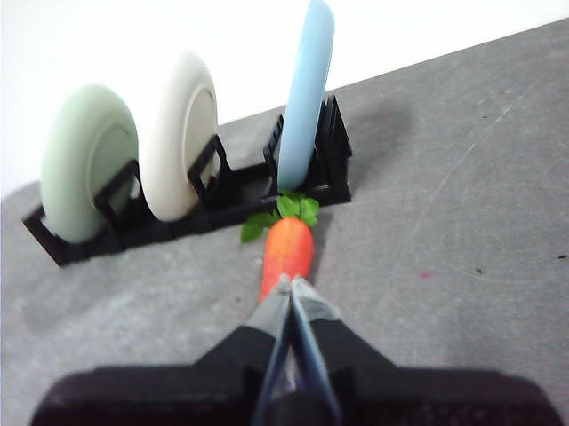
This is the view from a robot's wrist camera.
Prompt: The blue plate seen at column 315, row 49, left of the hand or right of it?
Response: I'd say right.

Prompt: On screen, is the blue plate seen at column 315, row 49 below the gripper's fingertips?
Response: No.

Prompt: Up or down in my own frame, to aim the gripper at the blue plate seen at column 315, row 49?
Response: It's up in the gripper's frame.

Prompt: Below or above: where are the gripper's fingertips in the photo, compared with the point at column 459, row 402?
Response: The gripper's fingertips appear above the point at column 459, row 402 in the photo.

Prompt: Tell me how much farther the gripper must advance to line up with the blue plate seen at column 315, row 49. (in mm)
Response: Around 242 mm to go.

